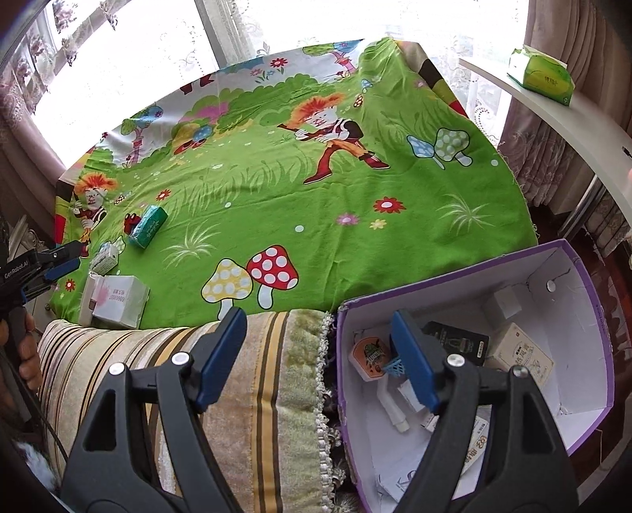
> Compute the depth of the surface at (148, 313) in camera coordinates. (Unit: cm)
Approx. 24.4 cm
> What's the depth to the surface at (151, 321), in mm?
Approx. 238 mm
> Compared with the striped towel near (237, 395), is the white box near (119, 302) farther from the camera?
Yes
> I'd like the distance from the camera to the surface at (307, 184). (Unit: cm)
Approx. 31.6 cm
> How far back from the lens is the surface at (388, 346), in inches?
Approx. 10.7 in
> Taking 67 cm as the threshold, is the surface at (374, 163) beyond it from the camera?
No
